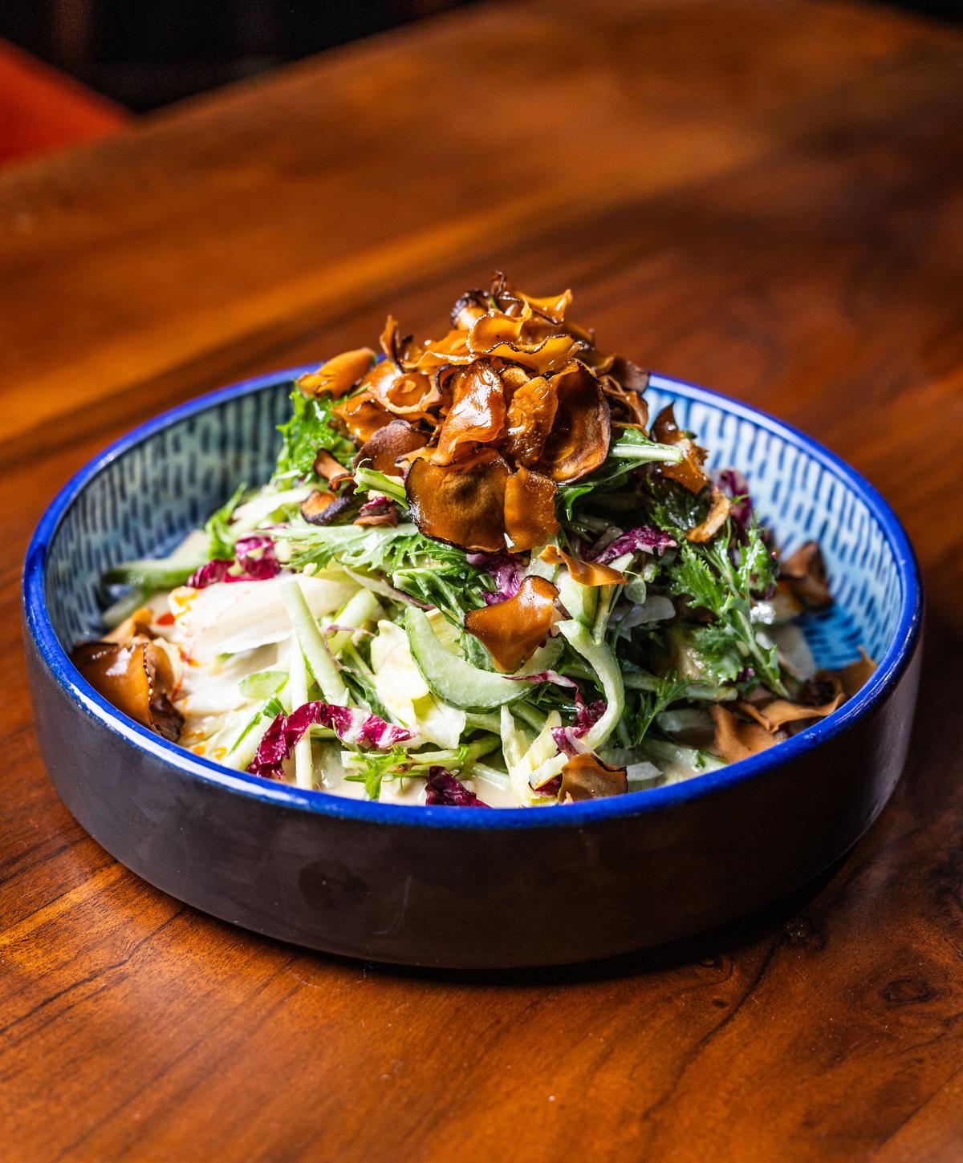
distance camera to the crispy shiitake mushroom chip located at (461,500):
47.5 centimetres
viewer distance to the ceramic bowl:
43.1 centimetres
3D distance between the ceramic bowl located at (470,850) and the spot at pixel (630,572):
9.0 centimetres
the fried mushroom chip pile depth estimate:
47.3 centimetres
estimated 3D distance, the crispy shiitake mushroom chip located at (461,500) to the sliced cucumber located at (456,671):
3.9 centimetres
the sliced cucumber located at (456,671) depth from viewpoint:
47.7 centimetres
the spot at pixel (928,834) depth (from camera):
51.5 centimetres
the spot at pixel (532,518) z distance from camera:
47.3 centimetres
